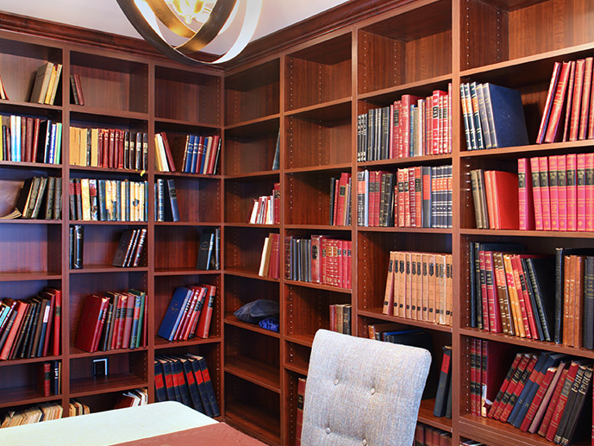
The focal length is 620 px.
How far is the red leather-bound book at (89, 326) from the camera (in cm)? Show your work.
Opposite edges: (97, 294), (85, 351)
Actual size: about 33.1 cm
Size in the image = sqrt((97 - 85)^2 + (351 - 294)^2) = 58 px
Distance = focal length * actual size / size in the image = 620 * 33.1 / 58 = 353.8 cm
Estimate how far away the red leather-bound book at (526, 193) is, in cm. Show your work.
Opposite edges: (525, 157), (526, 230)
Actual size: about 26.8 cm
Size in the image = sqrt((526 - 525)^2 + (230 - 157)^2) = 73 px
Distance = focal length * actual size / size in the image = 620 * 26.8 / 73 = 227.6 cm
